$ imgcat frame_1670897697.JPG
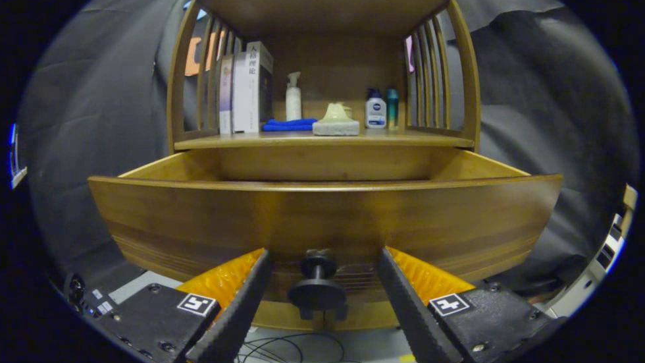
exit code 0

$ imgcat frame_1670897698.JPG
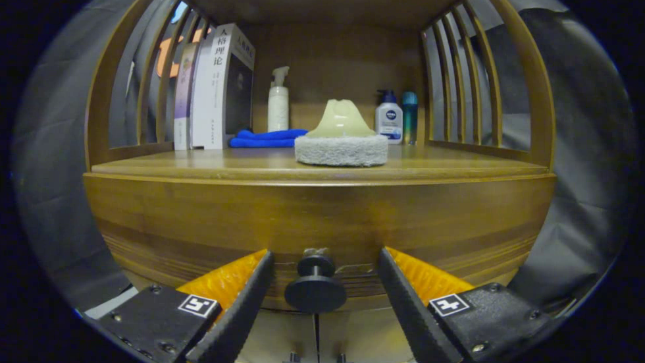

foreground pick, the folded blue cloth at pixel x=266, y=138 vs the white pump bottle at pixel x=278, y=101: The folded blue cloth.
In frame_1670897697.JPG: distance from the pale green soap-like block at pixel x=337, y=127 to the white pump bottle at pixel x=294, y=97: 32.8cm.
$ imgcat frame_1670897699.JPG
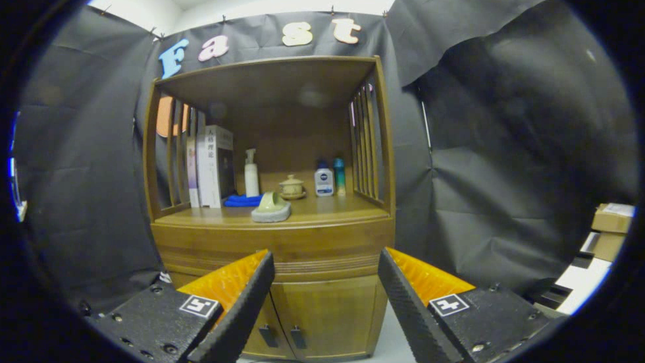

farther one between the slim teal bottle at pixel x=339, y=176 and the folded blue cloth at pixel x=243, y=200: The slim teal bottle.
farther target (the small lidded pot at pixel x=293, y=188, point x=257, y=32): Point x=257, y=32.
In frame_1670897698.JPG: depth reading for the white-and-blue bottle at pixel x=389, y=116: 42.3cm.
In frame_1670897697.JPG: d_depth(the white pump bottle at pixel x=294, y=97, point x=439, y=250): 40.8cm.
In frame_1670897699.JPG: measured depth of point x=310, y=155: 73.0cm.
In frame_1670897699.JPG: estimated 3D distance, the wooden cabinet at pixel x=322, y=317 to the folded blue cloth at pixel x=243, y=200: 42.2cm.
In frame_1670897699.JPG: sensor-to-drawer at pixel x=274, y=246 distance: 38.3cm.
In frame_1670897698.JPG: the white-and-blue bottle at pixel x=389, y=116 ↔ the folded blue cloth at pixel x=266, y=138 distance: 26.6cm.
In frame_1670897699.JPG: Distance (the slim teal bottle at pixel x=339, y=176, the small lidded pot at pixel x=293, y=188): 16.9cm.
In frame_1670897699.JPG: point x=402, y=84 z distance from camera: 101.9cm.
